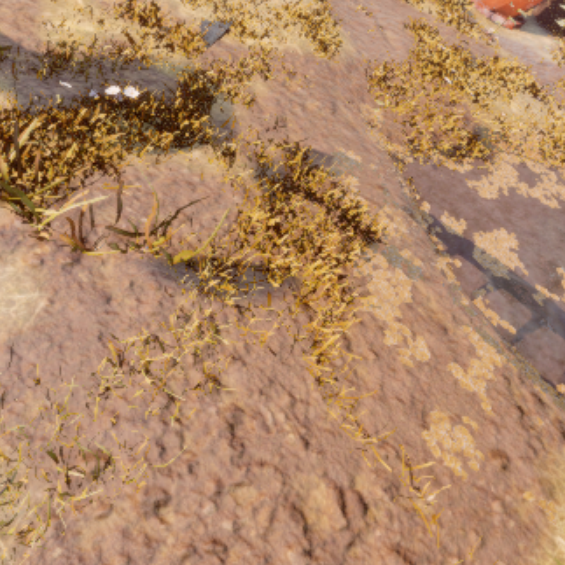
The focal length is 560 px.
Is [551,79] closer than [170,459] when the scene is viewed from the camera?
No

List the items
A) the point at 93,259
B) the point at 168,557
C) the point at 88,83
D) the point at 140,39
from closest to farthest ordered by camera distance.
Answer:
1. the point at 168,557
2. the point at 93,259
3. the point at 88,83
4. the point at 140,39

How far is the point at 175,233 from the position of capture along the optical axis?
7887mm

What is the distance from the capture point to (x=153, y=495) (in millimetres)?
5734

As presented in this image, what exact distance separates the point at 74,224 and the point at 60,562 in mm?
3419

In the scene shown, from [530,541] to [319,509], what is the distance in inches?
105

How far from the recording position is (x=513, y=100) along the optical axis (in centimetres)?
1610

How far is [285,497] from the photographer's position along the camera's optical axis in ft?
20.5

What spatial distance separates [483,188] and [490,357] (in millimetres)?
5688

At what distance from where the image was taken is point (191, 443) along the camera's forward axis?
20.3ft

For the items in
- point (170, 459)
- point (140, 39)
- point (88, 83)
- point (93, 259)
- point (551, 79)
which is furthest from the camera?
point (551, 79)

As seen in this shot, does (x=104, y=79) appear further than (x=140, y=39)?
No

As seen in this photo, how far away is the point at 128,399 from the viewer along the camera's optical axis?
619cm

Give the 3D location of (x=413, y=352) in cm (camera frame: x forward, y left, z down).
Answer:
(821, -184, 92)

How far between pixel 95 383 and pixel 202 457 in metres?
1.36

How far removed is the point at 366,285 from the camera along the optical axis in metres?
8.69

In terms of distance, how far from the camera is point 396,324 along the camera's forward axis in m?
8.42

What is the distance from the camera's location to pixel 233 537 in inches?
228

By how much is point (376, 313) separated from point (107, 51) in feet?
22.9

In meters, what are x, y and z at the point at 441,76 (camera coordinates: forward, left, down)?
(14.41, -4.26, -5.56)

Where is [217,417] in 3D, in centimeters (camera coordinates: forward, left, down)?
(647, 72, 143)

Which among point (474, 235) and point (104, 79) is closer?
point (104, 79)

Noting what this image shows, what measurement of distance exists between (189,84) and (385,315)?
5553 mm
